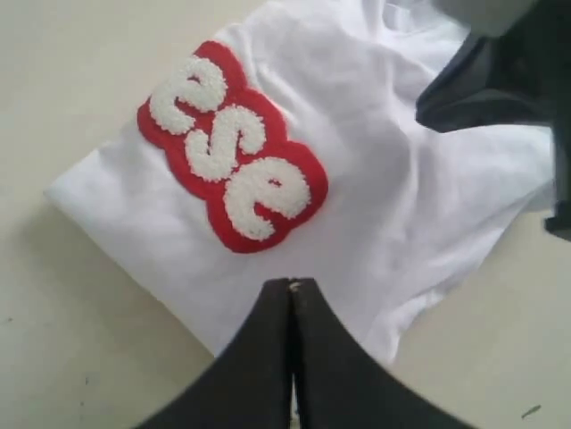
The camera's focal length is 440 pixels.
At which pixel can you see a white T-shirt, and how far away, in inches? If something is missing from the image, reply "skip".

(x=410, y=215), 9.1 inches

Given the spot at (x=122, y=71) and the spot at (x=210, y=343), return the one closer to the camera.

The spot at (x=210, y=343)

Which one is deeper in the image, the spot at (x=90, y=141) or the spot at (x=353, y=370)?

The spot at (x=90, y=141)

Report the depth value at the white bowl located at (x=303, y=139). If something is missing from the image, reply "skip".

skip

